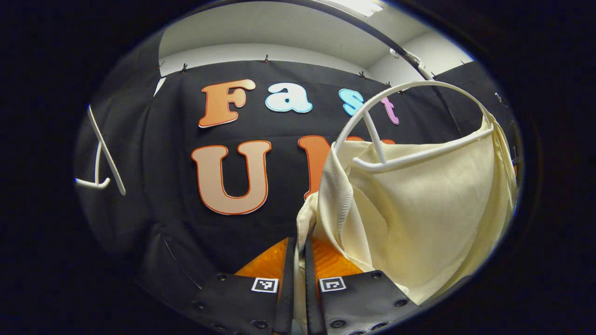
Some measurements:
[request] How much distance separates the camera from point (x=192, y=170) (mm)? No need to be exact. Tell me briefly.
[reply] Point (x=192, y=170) sits about 511 millimetres away.
[request] I need to know which of point (x=410, y=238) and point (x=308, y=70) is farther from the camera. Tell me briefly.
[reply] That would be point (x=308, y=70).
[request] What distance separates point (x=357, y=97) from point (x=193, y=256) (mm)? No need to be exact. Tell me briefly.
[reply] The distance is about 1363 millimetres.
